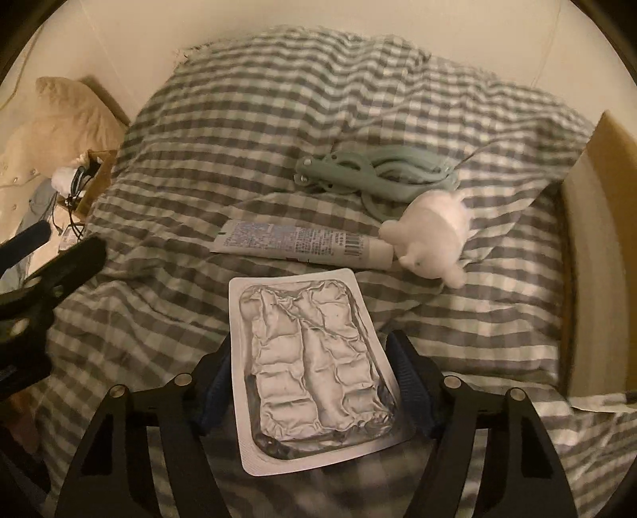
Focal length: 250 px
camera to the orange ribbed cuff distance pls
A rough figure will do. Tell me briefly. The camera can't see the orange ribbed cuff from here.
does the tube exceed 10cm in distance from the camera yes
